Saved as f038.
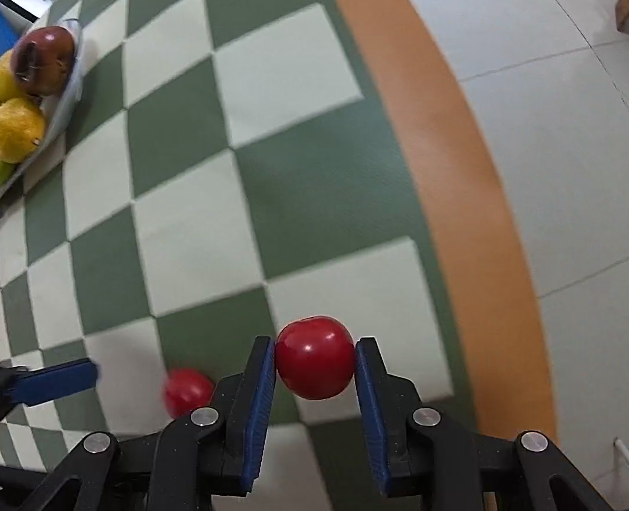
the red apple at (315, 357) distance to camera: 11.4 cm
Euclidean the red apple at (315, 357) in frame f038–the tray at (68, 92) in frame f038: 27.5 cm
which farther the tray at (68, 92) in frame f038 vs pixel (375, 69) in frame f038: the tray at (68, 92) in frame f038
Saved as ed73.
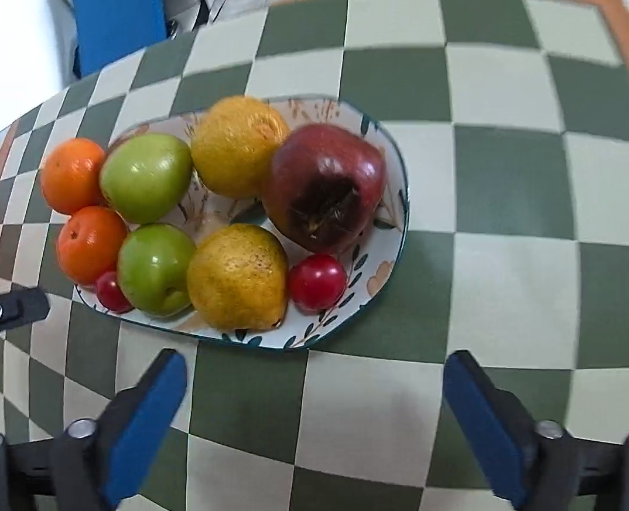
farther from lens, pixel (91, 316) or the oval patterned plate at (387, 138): pixel (91, 316)
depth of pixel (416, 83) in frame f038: 16.1 cm
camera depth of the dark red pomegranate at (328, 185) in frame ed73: 15.6 cm
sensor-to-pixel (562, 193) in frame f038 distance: 63.7 cm
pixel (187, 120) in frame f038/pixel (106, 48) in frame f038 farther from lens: pixel (106, 48) in frame f038
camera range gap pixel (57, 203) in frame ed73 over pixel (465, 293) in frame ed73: 4.0 cm
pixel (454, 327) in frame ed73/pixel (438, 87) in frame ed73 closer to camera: pixel (454, 327) in frame ed73
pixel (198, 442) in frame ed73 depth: 22.0 cm
